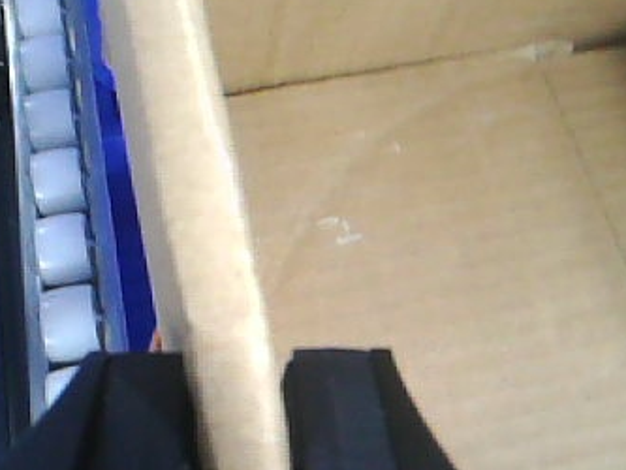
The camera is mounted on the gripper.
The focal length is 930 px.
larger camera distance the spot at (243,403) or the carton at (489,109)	the carton at (489,109)
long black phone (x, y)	not in view
